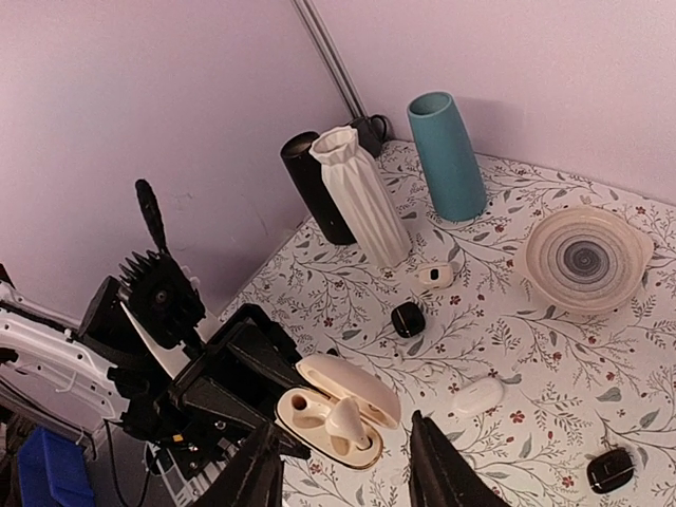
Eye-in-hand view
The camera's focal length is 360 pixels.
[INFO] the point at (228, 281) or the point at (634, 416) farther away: point at (228, 281)
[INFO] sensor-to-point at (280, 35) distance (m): 0.669
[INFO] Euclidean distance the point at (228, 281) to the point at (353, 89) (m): 0.539
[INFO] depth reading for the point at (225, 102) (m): 0.650
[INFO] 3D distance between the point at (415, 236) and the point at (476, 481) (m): 0.581
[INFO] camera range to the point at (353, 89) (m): 0.809
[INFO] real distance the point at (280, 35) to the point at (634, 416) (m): 0.889
